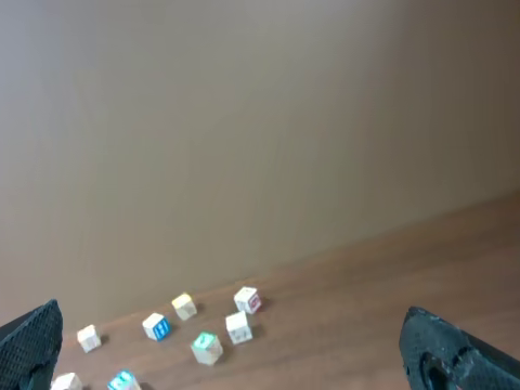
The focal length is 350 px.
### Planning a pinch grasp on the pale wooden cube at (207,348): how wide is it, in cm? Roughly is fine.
Best guess: 4 centimetres.

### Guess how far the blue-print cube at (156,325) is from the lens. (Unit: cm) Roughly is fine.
The depth is 58 centimetres.

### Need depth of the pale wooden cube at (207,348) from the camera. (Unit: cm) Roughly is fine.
Maybe 48 centimetres.

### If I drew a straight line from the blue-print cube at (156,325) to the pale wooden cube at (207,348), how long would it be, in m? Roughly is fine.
Close to 0.14 metres.

